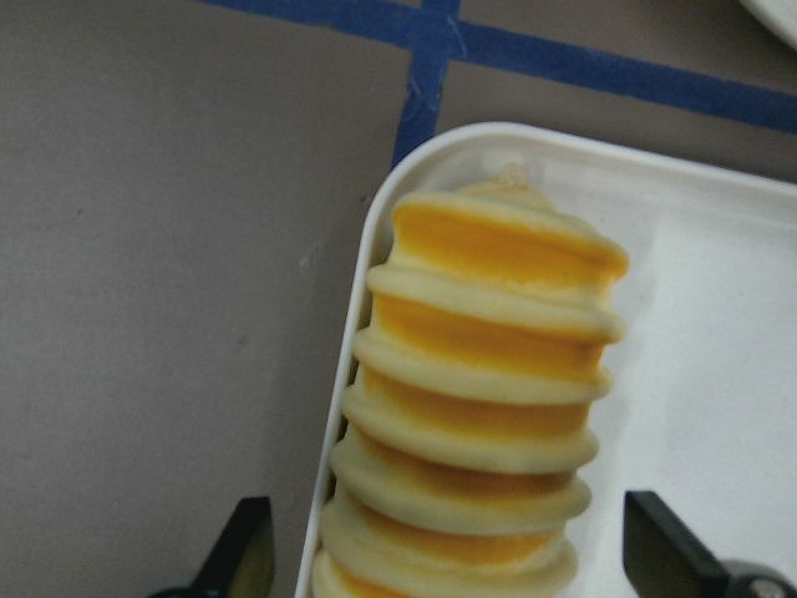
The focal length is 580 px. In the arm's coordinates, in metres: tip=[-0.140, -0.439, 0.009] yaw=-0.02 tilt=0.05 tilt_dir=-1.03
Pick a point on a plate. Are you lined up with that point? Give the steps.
Plate: at (695, 422)
Where the gripper would land: (445, 511)
Error right in the picture ≈ 0.078 m
Error up in the picture ≈ 0.019 m
Picture right, in the arm's axes = (cos(yaw), sin(yaw)) = (cos(-0.02), sin(-0.02)) = (1.000, -0.020)
Picture up, in the arm's axes = (-sin(yaw), cos(yaw)) = (0.020, 1.000)
Move = error right × picture right + error up × picture up = 0.078 × (1.000, -0.020) + 0.019 × (0.020, 1.000) = (0.078, 0.017) m
New position = tip + move = (-0.140, -0.439) + (0.078, 0.017) = (-0.062, -0.422) m
Distance to move = √(0.078² + 0.017²) = 0.080 m
Lined up (within 0.02 m)? 0.080 ≥ 0.02, so no
